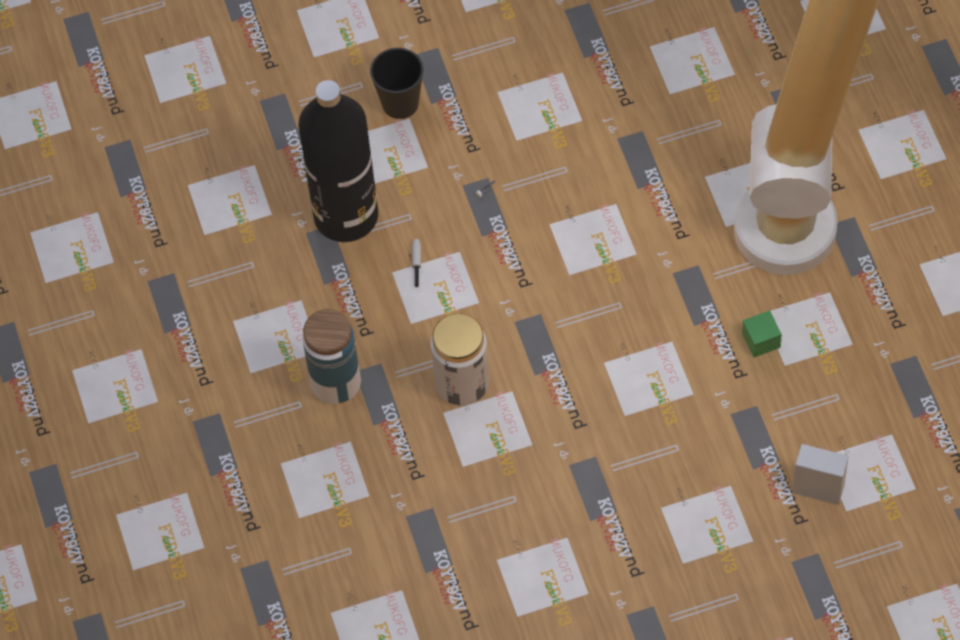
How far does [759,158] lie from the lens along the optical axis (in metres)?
4.175

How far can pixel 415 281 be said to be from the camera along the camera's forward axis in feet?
14.249

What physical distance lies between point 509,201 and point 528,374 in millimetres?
262

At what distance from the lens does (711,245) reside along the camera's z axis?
436.2 centimetres

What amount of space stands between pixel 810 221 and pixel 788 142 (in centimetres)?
21.7

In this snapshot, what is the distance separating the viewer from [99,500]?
422.0cm

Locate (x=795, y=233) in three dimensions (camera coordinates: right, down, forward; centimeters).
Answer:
(41.2, -11.3, 429.5)

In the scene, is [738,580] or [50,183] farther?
[50,183]

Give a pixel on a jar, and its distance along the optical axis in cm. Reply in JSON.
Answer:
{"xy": [331, 356], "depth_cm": 415.5}

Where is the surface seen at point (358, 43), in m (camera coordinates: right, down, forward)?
(-0.168, -0.381, 4.533)

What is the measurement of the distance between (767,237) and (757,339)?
0.152 meters

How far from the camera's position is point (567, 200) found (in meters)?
4.403

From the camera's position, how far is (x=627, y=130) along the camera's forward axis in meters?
4.451

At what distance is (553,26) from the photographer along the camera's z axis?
14.876 ft

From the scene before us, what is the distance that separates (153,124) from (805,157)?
3.050ft

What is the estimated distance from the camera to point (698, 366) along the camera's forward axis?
168.43 inches

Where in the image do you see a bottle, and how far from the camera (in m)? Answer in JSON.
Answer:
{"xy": [338, 165], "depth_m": 4.210}

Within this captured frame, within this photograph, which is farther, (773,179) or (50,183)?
(50,183)
